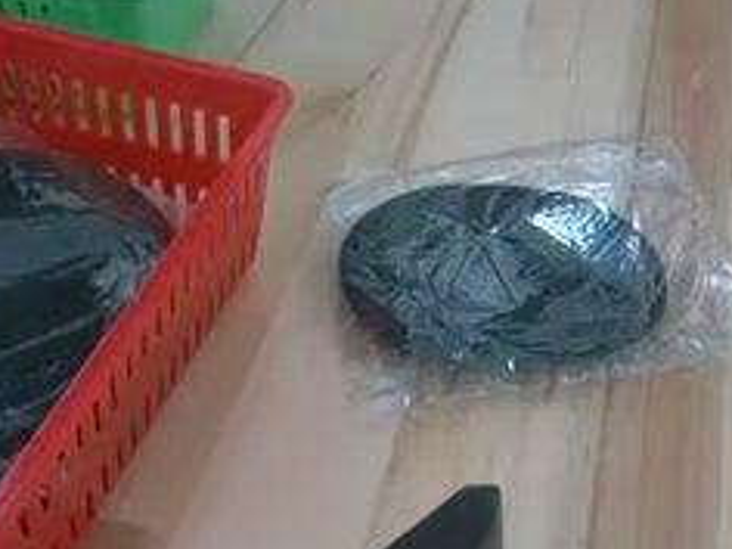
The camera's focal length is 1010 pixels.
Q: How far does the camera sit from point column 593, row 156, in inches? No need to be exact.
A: 14 in, roughly.
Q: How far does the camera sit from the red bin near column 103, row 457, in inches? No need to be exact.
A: 9 in, roughly.
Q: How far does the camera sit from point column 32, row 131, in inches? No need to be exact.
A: 12 in, roughly.
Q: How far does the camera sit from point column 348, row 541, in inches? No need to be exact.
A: 10 in, roughly.
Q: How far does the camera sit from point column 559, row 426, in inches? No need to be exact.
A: 11 in, roughly.
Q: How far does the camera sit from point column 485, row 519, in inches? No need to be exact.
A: 4 in, roughly.
